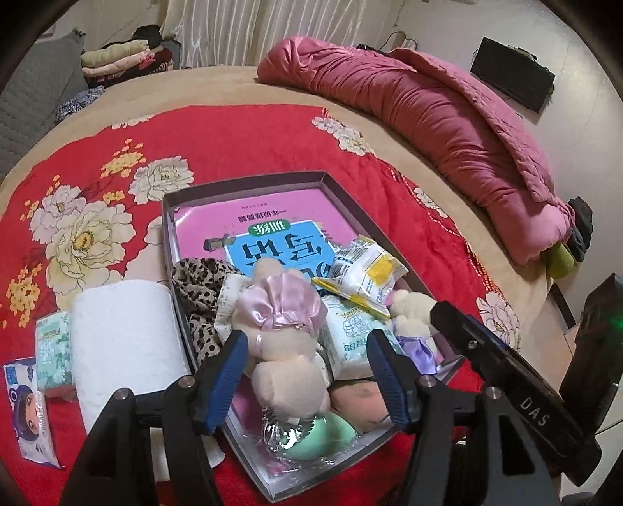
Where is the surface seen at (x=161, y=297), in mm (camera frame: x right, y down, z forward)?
(-100, 17, 138)

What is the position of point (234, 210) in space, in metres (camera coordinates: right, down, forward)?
(-0.091, -0.075, 0.274)

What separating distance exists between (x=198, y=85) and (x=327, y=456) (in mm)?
1136

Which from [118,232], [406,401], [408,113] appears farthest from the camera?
[408,113]

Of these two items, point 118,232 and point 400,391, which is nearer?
point 400,391

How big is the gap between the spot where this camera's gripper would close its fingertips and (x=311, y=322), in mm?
20

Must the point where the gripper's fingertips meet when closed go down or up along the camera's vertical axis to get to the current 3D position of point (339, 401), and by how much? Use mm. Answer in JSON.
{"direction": "down", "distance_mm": 62}

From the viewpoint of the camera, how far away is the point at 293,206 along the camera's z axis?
0.31m

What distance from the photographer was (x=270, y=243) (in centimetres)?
26.1

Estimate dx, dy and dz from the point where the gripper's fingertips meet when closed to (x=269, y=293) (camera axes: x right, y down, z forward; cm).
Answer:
(-2.4, -2.2, 1.4)

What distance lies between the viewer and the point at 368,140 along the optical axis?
21.60 inches

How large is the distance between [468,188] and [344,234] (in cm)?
42.9

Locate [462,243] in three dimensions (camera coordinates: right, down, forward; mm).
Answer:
(271, -51, 360)

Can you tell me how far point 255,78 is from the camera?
84.9cm

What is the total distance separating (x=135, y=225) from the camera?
241 millimetres

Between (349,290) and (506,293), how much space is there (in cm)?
34.7

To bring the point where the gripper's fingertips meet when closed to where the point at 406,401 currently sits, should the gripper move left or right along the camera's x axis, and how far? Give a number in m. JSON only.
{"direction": "right", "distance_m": 0.034}

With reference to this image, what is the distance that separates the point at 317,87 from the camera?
0.74 metres

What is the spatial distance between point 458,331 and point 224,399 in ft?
0.43

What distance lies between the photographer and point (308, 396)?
12.2 cm

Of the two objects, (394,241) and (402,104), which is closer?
(394,241)

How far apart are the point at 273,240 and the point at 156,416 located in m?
0.22

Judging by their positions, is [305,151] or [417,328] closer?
[417,328]

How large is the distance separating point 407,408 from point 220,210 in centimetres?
27.3

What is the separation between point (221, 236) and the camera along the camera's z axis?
0.25 m

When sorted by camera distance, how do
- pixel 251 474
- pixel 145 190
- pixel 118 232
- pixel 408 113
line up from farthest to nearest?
pixel 408 113 > pixel 145 190 > pixel 118 232 > pixel 251 474

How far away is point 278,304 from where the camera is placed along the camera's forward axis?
0.473 ft
